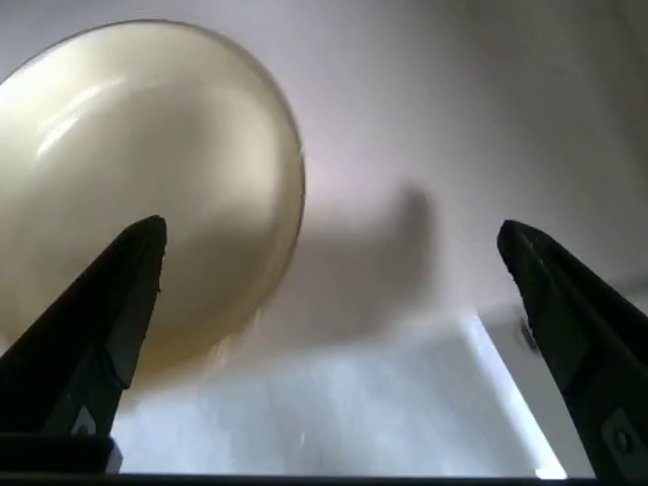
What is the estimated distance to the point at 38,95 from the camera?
21.5cm

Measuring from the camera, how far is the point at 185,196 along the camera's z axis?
20.5cm

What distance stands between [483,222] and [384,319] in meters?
0.057

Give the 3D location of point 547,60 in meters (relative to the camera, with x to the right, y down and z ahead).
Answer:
(0.096, -0.079, 0.194)

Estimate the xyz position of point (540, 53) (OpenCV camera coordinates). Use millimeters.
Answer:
(94, -82, 195)

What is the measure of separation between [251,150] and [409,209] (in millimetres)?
77

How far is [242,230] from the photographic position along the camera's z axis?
199mm

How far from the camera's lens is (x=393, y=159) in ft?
0.637

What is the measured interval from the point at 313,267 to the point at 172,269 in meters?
0.065

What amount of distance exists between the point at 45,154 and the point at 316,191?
14.3 cm

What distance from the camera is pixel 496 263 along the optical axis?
181mm

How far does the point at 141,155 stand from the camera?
0.209 m

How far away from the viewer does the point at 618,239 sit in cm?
17.7

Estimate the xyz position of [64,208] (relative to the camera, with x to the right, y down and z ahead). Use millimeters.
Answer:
(-126, -17, 209)

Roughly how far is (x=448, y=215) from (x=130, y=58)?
0.165 metres

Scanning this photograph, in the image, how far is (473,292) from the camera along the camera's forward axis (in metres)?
0.180

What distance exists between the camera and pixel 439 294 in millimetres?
182

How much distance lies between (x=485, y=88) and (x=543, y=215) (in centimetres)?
6.0
